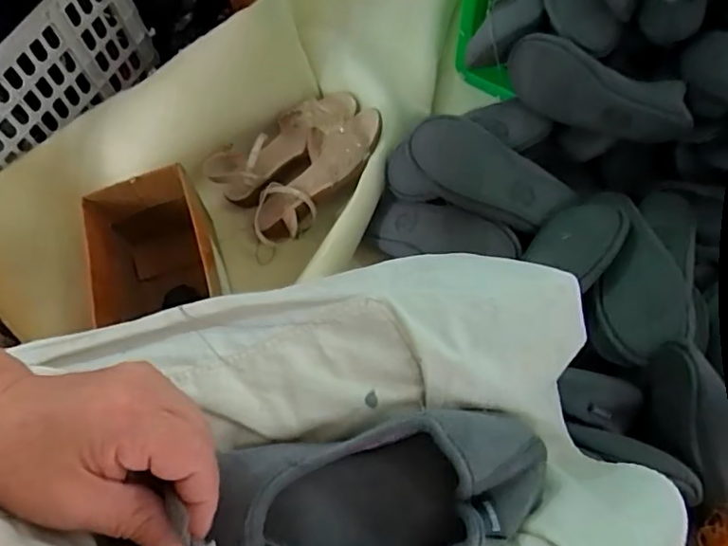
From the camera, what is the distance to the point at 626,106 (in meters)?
0.690

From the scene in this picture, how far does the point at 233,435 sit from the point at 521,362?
0.175m

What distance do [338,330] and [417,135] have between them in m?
0.442

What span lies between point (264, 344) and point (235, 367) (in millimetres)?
22

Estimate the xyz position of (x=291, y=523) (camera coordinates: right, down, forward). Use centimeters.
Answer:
(-3.9, 13.5, 30.7)

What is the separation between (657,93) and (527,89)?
0.505ft

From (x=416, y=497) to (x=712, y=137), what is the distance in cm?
70.0

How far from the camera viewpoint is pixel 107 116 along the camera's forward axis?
81.3cm

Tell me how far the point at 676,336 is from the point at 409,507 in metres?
0.434

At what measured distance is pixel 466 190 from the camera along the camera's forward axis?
29.27 inches

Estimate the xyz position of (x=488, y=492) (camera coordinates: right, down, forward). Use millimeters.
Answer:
(70, 123, 320)

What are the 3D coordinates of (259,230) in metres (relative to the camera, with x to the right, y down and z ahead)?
(-0.157, -0.063, 0.858)

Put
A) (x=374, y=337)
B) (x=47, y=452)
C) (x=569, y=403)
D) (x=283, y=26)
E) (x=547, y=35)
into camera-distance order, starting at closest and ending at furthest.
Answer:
(x=47, y=452), (x=374, y=337), (x=569, y=403), (x=547, y=35), (x=283, y=26)

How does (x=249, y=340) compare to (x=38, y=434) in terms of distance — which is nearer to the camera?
(x=38, y=434)

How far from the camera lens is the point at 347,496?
0.323 m

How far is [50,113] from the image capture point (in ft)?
2.667

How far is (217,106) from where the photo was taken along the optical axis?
852mm

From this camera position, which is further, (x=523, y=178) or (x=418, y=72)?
(x=418, y=72)

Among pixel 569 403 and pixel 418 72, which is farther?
pixel 418 72

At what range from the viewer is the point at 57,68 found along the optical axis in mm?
791

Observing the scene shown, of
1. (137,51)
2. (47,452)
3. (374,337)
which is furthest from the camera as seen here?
(137,51)

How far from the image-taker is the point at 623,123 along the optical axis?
70.8 centimetres

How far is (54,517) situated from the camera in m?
0.244
